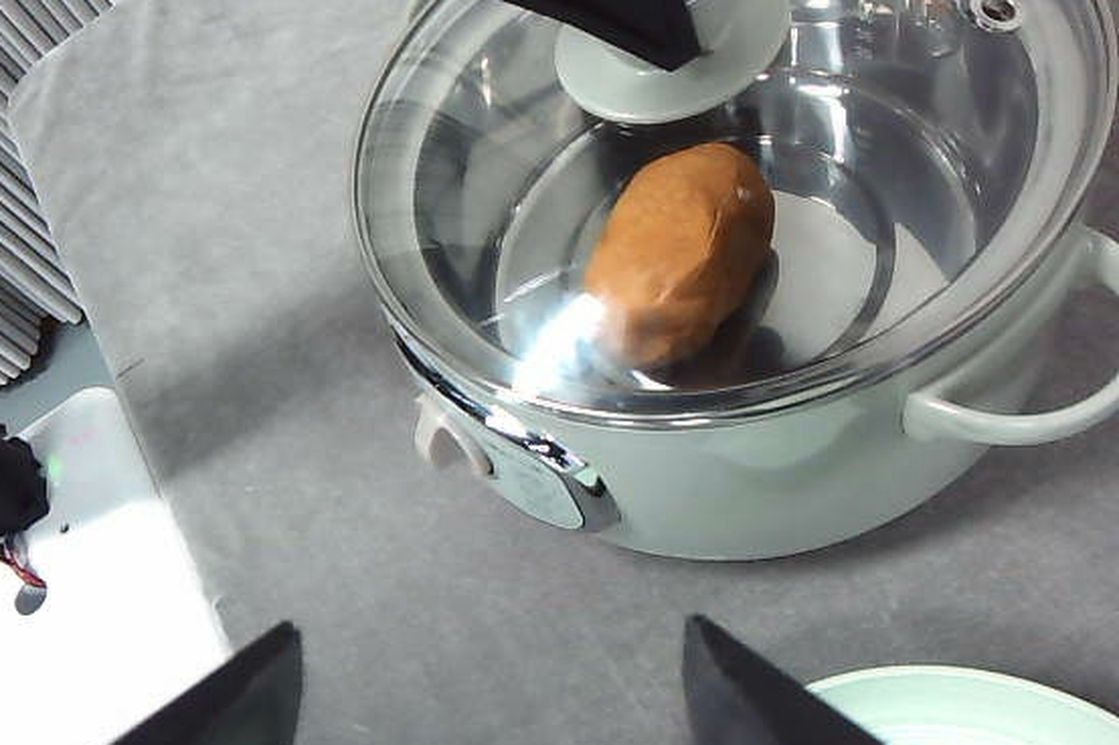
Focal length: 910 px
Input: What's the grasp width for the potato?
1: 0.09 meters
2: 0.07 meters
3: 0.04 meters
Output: 2
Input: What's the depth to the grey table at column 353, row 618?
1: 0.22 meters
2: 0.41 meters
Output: 2
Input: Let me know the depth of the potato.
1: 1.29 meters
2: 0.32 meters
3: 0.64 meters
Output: 2
